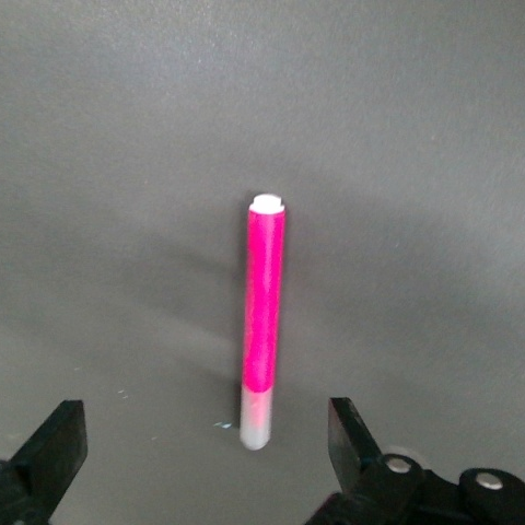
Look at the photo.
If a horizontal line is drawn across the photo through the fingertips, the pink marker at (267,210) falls above it.
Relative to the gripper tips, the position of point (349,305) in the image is higher.
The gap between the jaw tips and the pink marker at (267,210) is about 0.09m.
